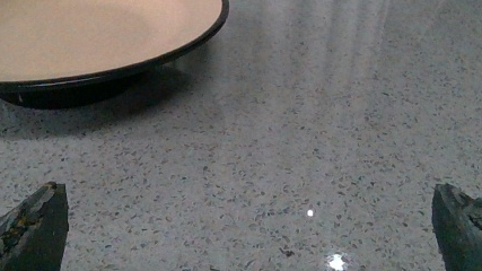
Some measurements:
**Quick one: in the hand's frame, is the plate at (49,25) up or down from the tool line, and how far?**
down: 5.8 centimeters

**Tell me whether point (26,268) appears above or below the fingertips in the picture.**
below

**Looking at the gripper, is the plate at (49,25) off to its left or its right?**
left

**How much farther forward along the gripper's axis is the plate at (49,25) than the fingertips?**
25.3 centimeters

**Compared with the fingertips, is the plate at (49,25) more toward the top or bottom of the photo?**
top

